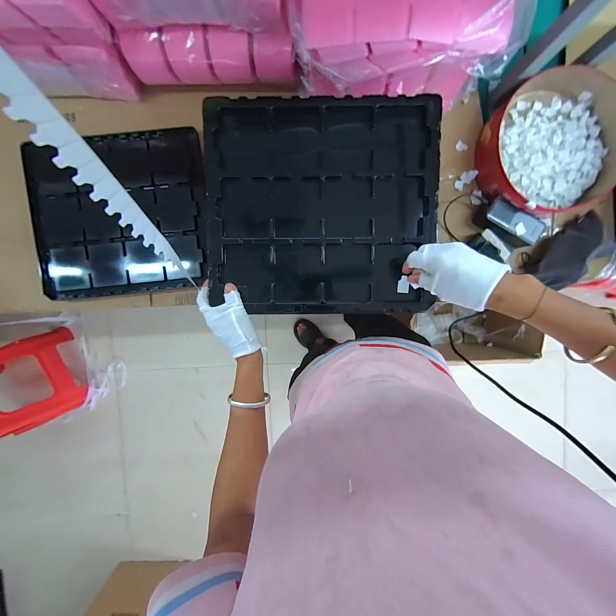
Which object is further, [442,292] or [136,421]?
[136,421]

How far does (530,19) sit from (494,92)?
135 mm

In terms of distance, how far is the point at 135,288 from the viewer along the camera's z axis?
23.48 inches

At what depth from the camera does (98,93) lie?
561 millimetres

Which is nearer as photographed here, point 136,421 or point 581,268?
point 581,268

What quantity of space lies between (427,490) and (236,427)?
0.972 ft

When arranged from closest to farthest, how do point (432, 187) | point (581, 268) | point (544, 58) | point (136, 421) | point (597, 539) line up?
point (597, 539), point (432, 187), point (544, 58), point (581, 268), point (136, 421)

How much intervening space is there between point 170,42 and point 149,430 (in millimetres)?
1491

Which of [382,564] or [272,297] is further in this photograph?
[272,297]

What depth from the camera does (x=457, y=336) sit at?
1.352 meters

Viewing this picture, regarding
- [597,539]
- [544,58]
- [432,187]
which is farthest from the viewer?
[544,58]

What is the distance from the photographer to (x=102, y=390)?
53.09 inches

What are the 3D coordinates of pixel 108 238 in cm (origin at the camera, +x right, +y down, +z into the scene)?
(-43.7, -15.2, 57.8)

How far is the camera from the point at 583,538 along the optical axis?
0.140m

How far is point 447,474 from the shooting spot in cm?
18.3

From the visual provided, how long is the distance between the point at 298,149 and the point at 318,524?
1.529 feet

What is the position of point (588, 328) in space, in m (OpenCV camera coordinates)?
(0.299, 0.021, 0.281)

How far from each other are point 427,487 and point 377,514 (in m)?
0.039

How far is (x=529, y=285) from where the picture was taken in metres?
0.312

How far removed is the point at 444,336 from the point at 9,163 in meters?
1.634

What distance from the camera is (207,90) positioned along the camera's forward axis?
2.079ft

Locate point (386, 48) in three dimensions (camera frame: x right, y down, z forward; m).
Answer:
(0.125, -0.412, 0.419)

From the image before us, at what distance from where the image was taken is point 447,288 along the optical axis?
354mm
